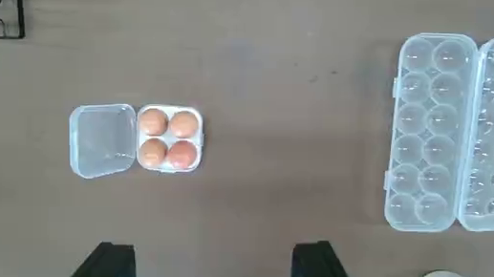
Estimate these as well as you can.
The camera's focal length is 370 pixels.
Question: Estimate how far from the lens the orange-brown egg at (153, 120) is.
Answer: 0.546 m

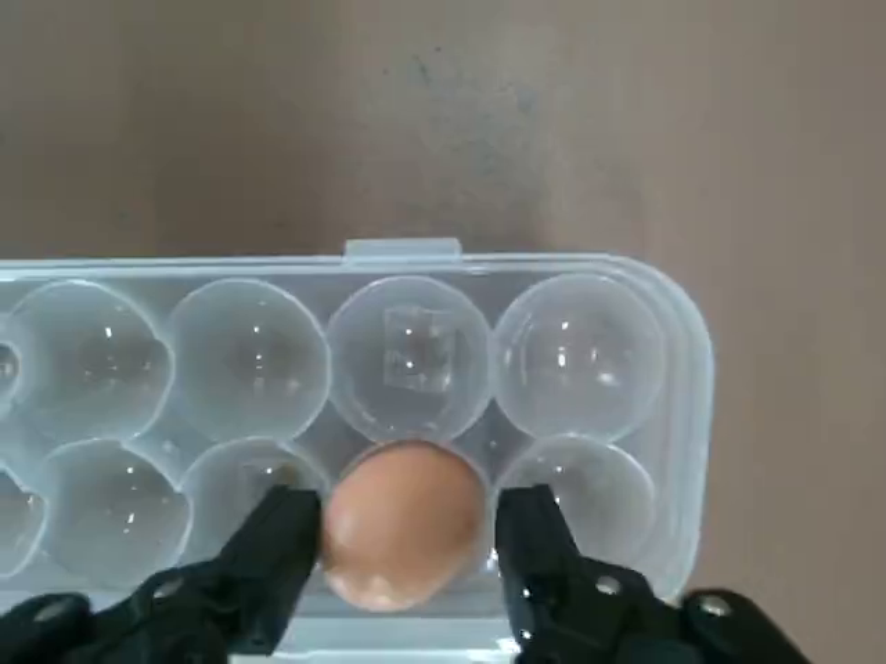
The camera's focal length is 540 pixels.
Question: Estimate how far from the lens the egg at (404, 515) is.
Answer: 0.139 m

